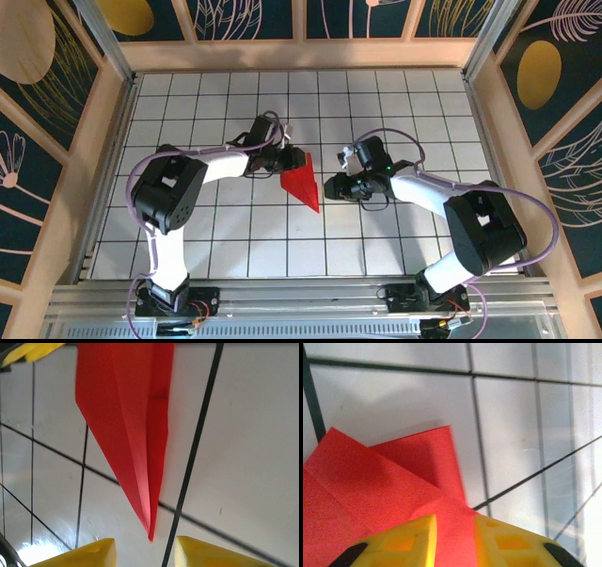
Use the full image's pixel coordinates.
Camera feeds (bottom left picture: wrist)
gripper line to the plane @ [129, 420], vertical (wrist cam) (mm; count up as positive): 37
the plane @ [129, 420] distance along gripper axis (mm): 81
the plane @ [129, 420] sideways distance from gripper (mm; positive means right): -9
